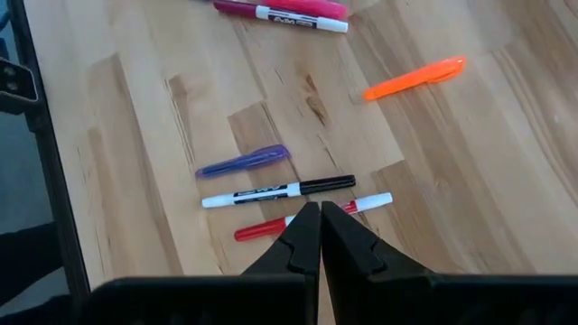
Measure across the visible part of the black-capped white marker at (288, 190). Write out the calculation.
Actual span: about 13.5 cm
Endpoints: (203, 202), (355, 181)
Span in the image = sqrt((355 - 203)^2 + (202 - 181)^2) = 153 px
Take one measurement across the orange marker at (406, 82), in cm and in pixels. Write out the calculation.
Actual span: about 8.8 cm
Endpoints: (364, 96), (464, 63)
Span in the image = sqrt((464 - 364)^2 + (96 - 63)^2) = 105 px
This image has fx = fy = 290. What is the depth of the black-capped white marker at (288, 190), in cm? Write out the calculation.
Distance from the camera = focal length * actual span / span in the image = 290 * 13.5 / 153 = 25.6 cm
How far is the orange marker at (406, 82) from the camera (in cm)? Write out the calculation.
Distance from the camera = focal length * actual span / span in the image = 290 * 8.8 / 105 = 24.3 cm
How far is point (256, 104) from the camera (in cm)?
27.7
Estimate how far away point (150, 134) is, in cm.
29.0
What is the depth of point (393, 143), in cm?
25.2
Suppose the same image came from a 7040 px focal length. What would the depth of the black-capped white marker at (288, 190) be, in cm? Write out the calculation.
Distance from the camera = focal length * actual span / span in the image = 7040 * 13.5 / 153 = 621.2 cm
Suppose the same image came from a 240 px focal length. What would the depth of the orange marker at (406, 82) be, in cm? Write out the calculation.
Distance from the camera = focal length * actual span / span in the image = 240 * 8.8 / 105 = 20.1 cm
